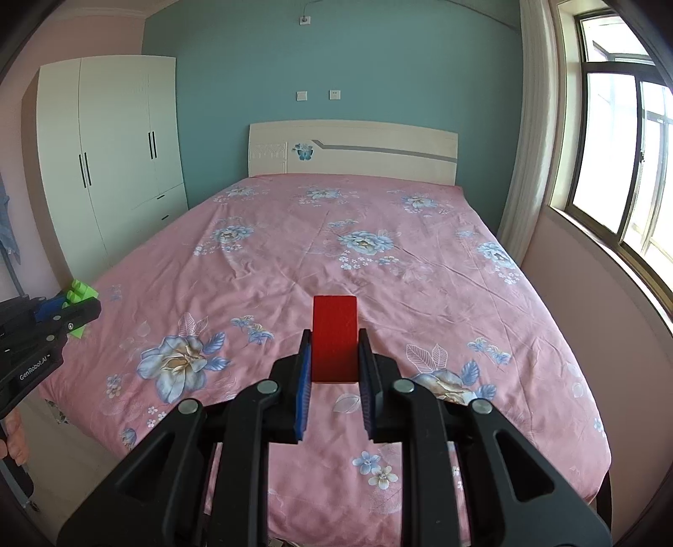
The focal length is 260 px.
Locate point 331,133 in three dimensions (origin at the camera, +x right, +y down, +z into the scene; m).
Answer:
(-0.023, -1.149, 1.869)

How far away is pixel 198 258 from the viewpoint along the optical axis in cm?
92.2

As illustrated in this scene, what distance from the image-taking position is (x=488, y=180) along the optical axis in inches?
72.35

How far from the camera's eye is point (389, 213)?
1338 millimetres

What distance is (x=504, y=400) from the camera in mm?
432

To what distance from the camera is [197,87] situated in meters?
1.754

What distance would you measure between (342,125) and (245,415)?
216.3cm

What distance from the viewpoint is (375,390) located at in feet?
0.243

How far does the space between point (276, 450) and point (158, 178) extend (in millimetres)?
2568

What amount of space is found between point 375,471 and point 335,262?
68.3 cm

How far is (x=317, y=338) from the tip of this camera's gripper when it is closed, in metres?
0.025

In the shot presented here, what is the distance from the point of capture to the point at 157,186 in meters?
1.963

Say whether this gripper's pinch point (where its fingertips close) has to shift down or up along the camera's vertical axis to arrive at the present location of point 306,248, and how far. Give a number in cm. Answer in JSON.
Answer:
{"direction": "up", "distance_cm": 13.9}

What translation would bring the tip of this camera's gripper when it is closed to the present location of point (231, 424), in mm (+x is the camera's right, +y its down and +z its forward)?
(-29, 4, -72)

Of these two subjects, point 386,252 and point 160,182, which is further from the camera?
point 160,182

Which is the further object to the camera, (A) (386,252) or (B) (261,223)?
(B) (261,223)

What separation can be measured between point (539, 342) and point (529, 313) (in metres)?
0.140

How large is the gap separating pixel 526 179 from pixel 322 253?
1.662 meters

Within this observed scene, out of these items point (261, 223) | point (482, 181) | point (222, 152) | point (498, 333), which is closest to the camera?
point (498, 333)

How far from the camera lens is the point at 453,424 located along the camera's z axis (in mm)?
62

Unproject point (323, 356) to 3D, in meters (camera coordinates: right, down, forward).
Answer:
(-0.005, 0.034, 0.104)

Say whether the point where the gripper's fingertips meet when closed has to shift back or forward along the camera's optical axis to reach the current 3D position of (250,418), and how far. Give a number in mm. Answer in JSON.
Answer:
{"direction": "back", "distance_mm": 68}

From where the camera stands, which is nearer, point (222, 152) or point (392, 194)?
point (392, 194)

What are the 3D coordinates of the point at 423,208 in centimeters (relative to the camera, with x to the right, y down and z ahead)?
(52.8, -39.5, 143.2)

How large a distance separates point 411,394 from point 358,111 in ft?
7.197

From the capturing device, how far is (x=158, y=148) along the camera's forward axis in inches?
72.10

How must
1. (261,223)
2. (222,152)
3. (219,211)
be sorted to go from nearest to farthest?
1. (261,223)
2. (219,211)
3. (222,152)
